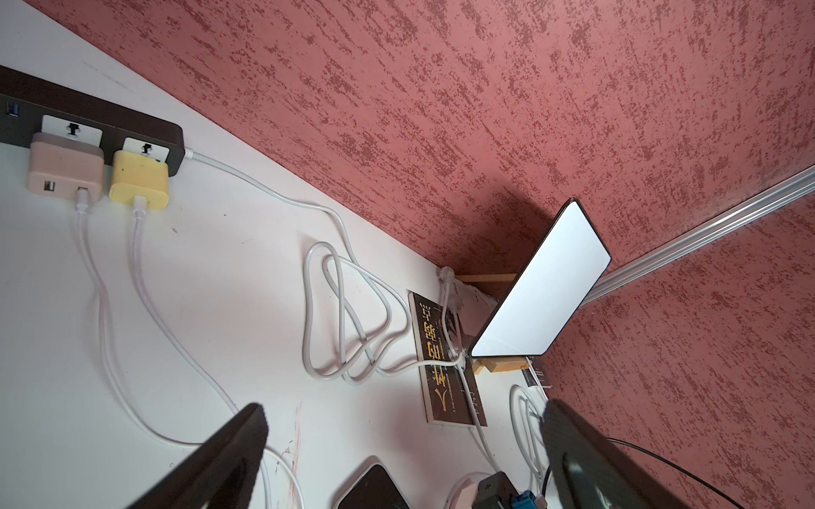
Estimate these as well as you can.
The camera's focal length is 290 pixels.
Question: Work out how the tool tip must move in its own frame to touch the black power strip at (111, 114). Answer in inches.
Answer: left: 10.8in, up: 3.0in, forward: 9.1in

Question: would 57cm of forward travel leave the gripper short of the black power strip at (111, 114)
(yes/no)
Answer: no

